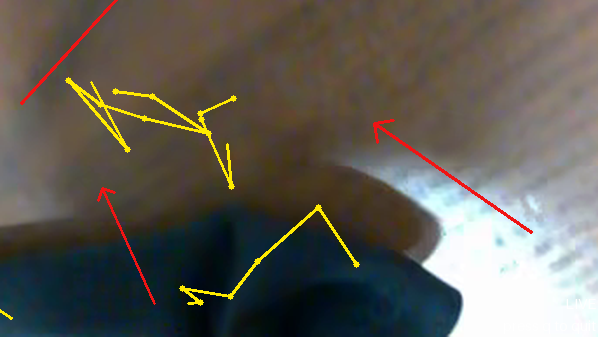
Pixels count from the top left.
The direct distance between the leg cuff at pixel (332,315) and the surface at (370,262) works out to 1.1 centimetres.
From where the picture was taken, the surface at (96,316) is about 9.0 centimetres away.
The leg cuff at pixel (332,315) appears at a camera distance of 8.7 centimetres.
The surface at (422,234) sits 8.4 centimetres from the camera.
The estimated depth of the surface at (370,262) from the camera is 8.4 centimetres.
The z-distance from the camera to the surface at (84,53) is 7.6 centimetres.
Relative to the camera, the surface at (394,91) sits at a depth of 7.6 centimetres.
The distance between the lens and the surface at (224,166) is 8.1 centimetres.
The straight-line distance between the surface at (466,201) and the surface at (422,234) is 0.8 centimetres.
